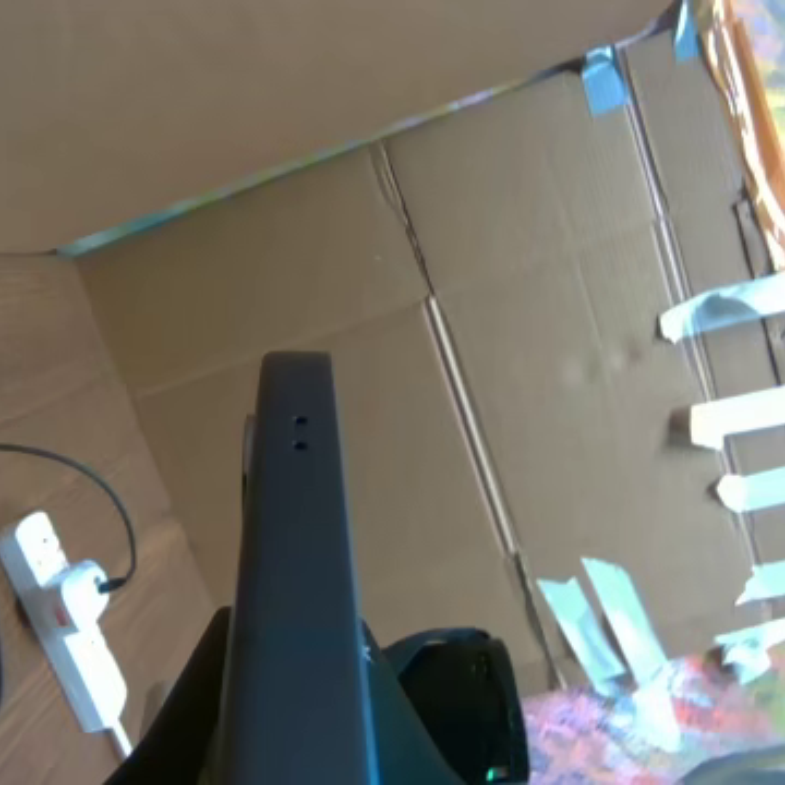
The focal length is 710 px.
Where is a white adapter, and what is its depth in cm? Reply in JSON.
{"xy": [62, 596], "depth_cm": 60.7}
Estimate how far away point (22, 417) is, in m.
0.727
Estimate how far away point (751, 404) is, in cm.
91.3
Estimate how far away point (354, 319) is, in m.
0.944
